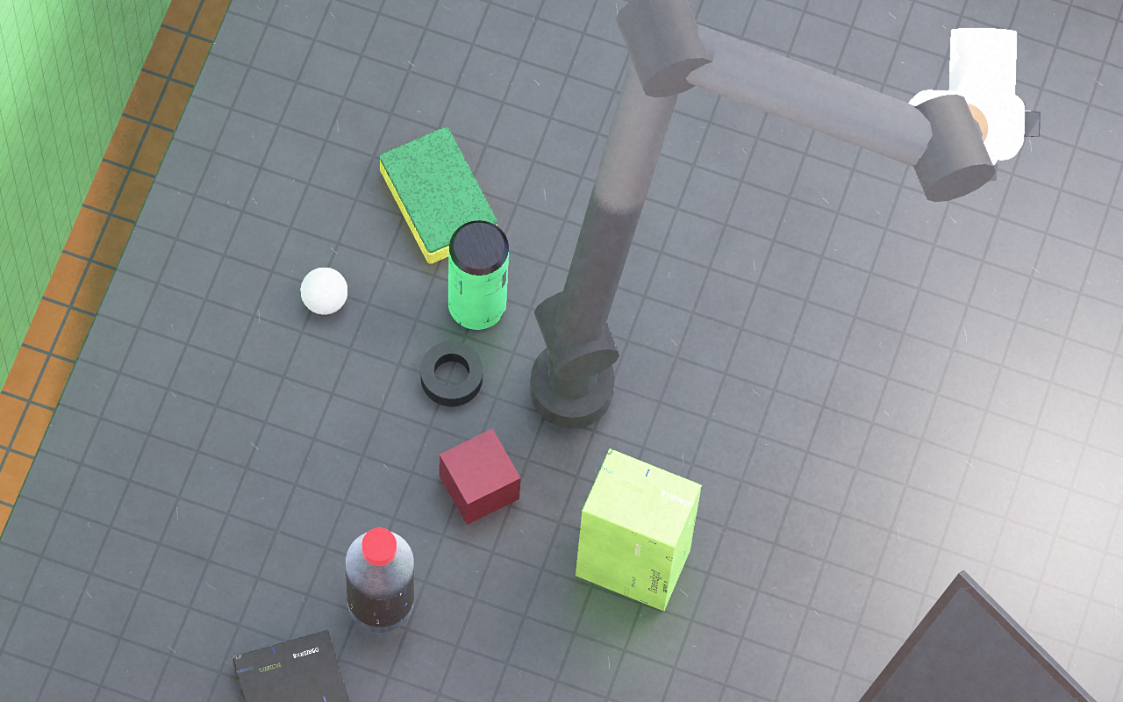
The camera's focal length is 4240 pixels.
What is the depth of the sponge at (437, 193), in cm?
411.0
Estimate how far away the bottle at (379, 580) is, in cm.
360.7
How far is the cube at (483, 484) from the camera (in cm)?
383.9
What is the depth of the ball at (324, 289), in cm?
386.3
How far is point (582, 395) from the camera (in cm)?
379.7
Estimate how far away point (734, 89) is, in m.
3.222
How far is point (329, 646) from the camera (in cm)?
371.1
